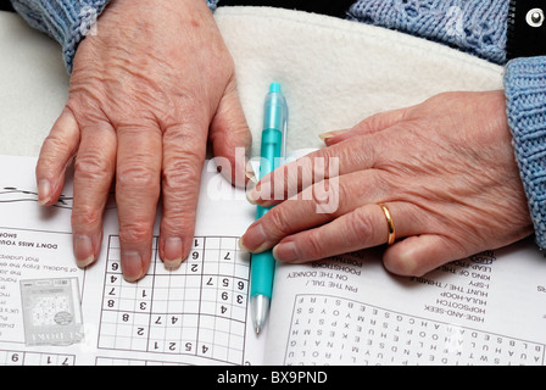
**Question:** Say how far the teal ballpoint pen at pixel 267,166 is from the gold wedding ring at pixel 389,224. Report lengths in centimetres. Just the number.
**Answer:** 8.0

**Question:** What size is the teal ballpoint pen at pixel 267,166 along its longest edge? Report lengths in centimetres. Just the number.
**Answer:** 14.0

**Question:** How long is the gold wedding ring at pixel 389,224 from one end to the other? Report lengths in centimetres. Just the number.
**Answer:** 2.0

